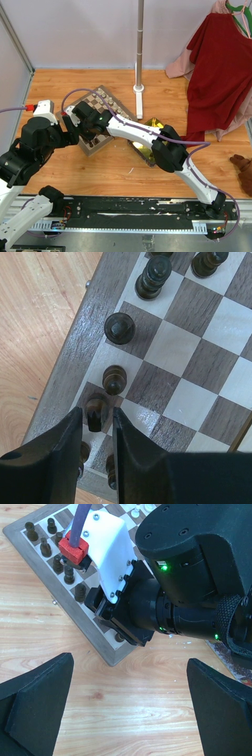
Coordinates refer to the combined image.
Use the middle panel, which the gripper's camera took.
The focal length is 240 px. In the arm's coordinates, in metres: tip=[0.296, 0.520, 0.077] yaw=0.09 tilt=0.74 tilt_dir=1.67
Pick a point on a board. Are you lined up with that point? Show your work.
Board: at (204, 333)
Where the gripper would land if lowered vertically: (97, 411)
Offset right in the picture: about 0.074 m
Offset up in the picture: about 0.050 m
Picture right, in the arm's axes = (cos(yaw), sin(yaw)) = (cos(0.09), sin(0.09)) = (0.996, 0.090)
Picture up, in the arm's axes = (-sin(yaw), cos(yaw)) = (-0.090, 0.996)
Move = offset right * picture right + offset up * picture up = 0.074 * (0.996, 0.090) + 0.050 * (-0.090, 0.996) = (0.069, 0.056) m
New position = tip + move = (0.296, 0.520) + (0.069, 0.056) = (0.365, 0.576) m
Length of the move = sqrt(0.069^2 + 0.056^2) = 0.089 m
Lined up (within 0.02 m)? 0.089 >= 0.02, so no
